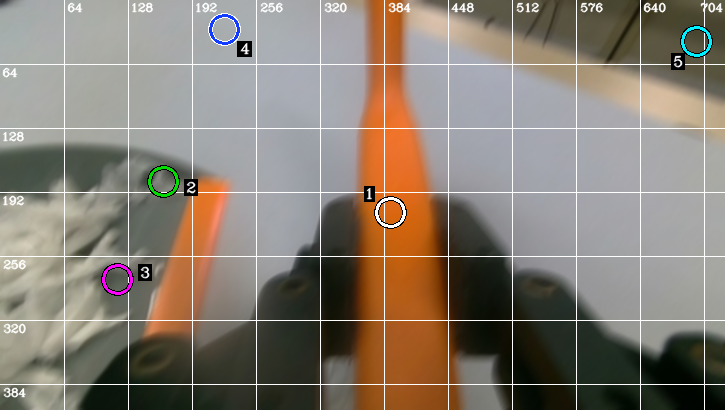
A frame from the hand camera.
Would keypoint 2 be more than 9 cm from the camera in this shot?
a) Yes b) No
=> a
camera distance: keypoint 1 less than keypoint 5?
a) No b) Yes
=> b
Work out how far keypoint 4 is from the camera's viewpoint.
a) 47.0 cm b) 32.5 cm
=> b
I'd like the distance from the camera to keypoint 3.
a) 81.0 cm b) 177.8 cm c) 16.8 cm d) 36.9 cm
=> c
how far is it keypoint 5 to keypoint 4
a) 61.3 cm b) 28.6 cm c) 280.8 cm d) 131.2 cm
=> d
